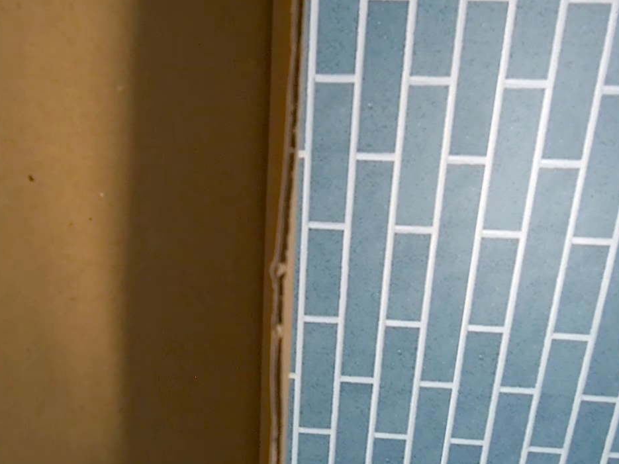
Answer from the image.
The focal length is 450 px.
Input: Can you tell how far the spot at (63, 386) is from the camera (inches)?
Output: Its depth is about 4.5 in.
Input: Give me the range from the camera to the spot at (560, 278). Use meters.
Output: Estimated at 0.451 m.
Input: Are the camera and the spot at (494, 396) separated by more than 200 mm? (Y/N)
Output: Y
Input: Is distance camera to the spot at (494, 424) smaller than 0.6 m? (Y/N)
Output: Y
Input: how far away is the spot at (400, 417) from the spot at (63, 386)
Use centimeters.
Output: Just about 43.4 cm.
